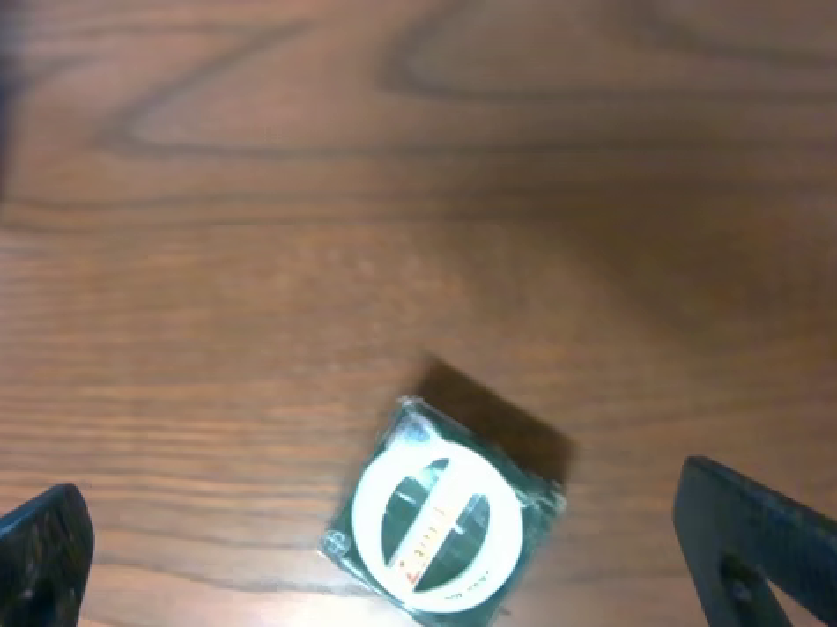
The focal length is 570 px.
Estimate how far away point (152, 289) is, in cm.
25.3
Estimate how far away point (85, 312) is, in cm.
26.0
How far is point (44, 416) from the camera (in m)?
0.259
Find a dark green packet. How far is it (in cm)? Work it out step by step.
Position in the image: (453, 553)
Edge pixels: (362, 476), (520, 573)
Apparent size = sqrt((520 - 362)**2 + (573 - 476)**2) = 185 px
Actual size ~ 6.0 cm
Depth = focal length * actual size / apparent size = 570 * 6.0 / 185 = 18.5 cm
